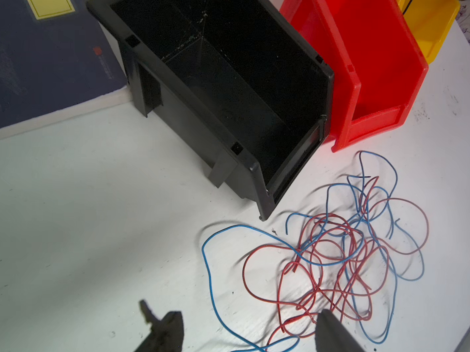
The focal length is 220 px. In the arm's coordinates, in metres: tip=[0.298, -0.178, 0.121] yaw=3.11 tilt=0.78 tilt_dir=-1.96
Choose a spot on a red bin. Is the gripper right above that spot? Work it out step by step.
Red bin: pixel (357, 30)
Where the gripper would land: (209, 286)
Error right in the image ≈ 0.170 m
Error up in the image ≈ 0.285 m
Image right, in the arm's axes = (cos(yaw), sin(yaw)) = (cos(3.11), sin(3.11)) = (-1.000, 0.032)
Image up, in the arm's axes = (-sin(yaw), cos(yaw)) = (-0.032, -1.000)
Move = error right × image right + error up × image up = 0.170 × (-1.000, 0.032) + 0.285 × (-0.032, -1.000) = (-0.179, -0.280) m
New position = tip + move = (0.298, -0.178) + (-0.179, -0.280) = (0.119, -0.458) m
Distance to move = √((-0.179)² + (-0.280)²) = 0.332 m
Lined up (within 0.02 m)? 0.332 ≥ 0.02, so no
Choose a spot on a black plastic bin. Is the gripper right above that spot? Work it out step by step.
Black plastic bin: pixel (224, 70)
Where the gripper would land: (209, 286)
Error right in the image ≈ 0.006 m
Error up in the image ≈ 0.207 m
Image right, in the arm's axes = (cos(yaw), sin(yaw)) = (cos(3.11), sin(3.11)) = (-1.000, 0.032)
Image up, in the arm's axes = (-sin(yaw), cos(yaw)) = (-0.032, -1.000)
Move = error right × image right + error up × image up = 0.006 × (-1.000, 0.032) + 0.207 × (-0.032, -1.000) = (-0.013, -0.207) m
New position = tip + move = (0.298, -0.178) + (-0.013, -0.207) = (0.285, -0.385) m
Distance to move = √((-0.013)² + (-0.207)²) = 0.207 m
Lined up (within 0.02 m)? 0.207 ≥ 0.02, so no
